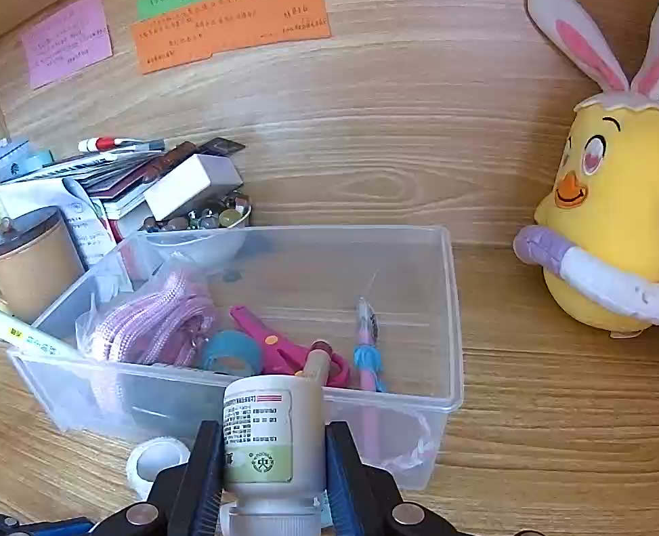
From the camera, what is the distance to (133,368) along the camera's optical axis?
183mm

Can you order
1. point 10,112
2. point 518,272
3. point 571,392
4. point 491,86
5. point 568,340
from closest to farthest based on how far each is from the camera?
point 571,392, point 568,340, point 491,86, point 518,272, point 10,112

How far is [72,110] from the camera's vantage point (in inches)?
16.94

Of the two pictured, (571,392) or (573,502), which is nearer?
(573,502)

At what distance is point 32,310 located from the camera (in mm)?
316

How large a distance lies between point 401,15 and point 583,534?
396 millimetres

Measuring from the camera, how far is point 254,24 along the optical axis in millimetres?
350

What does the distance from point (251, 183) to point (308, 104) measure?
108 millimetres

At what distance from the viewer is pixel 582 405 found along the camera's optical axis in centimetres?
22.5

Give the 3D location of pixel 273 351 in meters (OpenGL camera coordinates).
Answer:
(-0.038, -0.057, -0.283)

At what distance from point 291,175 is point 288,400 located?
0.346m

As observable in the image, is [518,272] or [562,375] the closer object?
[562,375]

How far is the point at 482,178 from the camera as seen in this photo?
38.1 centimetres

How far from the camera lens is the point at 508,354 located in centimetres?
27.4

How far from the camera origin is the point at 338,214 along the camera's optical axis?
1.421ft

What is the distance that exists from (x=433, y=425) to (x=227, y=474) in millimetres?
96

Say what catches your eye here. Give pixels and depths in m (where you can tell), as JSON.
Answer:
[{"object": "brown mug", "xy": [31, 266], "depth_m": 0.301}, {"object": "yellow chick plush", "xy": [624, 215]}, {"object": "white pill bottle", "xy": [275, 459], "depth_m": 0.097}]

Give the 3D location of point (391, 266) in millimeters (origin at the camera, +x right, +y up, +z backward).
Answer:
(45, 2, -305)
